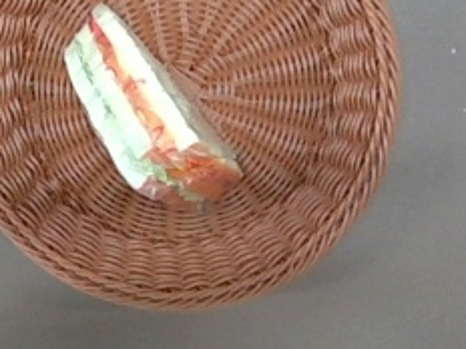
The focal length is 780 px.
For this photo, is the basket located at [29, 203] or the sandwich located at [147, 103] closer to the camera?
Pretty sure it's the sandwich.

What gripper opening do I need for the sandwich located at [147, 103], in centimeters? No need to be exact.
Just about 5 cm.

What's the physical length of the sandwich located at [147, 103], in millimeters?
That's around 138 mm.

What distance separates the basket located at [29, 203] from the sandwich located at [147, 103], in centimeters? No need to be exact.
That's roughly 14 cm.

